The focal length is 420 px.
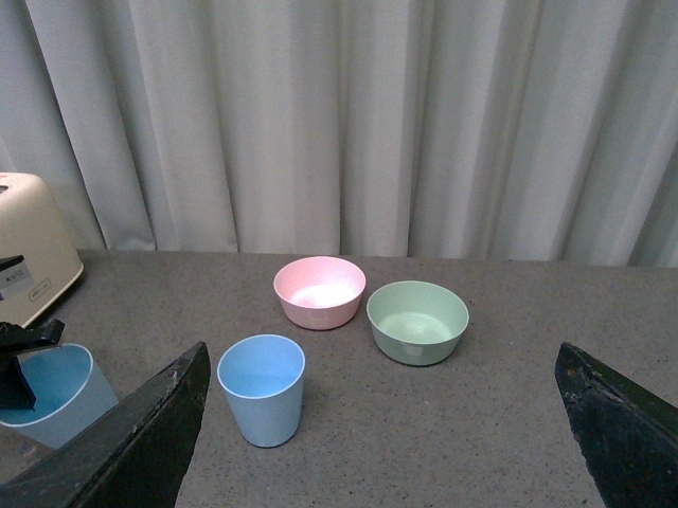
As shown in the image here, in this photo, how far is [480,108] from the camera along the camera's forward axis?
1.905 feet

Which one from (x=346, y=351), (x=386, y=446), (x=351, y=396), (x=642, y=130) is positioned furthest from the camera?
(x=642, y=130)

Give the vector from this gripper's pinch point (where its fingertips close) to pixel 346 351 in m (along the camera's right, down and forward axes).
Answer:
(0.001, 0.088, 0.402)

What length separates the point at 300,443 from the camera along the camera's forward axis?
0.394 m

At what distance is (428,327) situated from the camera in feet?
1.732

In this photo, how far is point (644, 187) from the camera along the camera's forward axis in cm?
61.7

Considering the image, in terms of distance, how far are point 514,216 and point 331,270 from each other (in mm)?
328

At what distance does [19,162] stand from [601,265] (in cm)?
93.2

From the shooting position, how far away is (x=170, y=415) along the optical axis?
0.080m

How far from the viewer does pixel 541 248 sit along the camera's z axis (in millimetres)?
692

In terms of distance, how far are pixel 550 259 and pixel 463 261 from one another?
15.0cm

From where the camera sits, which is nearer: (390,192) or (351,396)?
(351,396)

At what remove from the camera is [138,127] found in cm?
61.8

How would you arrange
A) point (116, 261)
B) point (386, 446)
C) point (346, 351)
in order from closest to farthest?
point (386, 446) < point (346, 351) < point (116, 261)

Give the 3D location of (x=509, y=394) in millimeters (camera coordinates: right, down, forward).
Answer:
(179, 143, 444)

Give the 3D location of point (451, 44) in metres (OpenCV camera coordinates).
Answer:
(0.151, -0.289, 0.564)

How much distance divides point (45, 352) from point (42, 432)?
7.1 centimetres

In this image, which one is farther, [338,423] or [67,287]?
[67,287]

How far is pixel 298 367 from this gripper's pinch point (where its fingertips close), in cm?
29.9

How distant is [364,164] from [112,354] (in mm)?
423

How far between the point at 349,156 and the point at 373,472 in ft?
1.431

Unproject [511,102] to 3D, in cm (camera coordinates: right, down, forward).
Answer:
(24.8, -22.8, 60.7)

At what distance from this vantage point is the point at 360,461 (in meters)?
0.378

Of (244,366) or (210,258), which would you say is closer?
(244,366)

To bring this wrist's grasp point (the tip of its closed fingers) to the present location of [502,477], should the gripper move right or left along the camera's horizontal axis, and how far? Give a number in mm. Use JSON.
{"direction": "right", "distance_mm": 134}

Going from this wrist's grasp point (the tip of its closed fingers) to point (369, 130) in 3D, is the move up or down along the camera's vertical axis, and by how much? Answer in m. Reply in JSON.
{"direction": "up", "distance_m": 0.207}

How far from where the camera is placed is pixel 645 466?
7.4cm
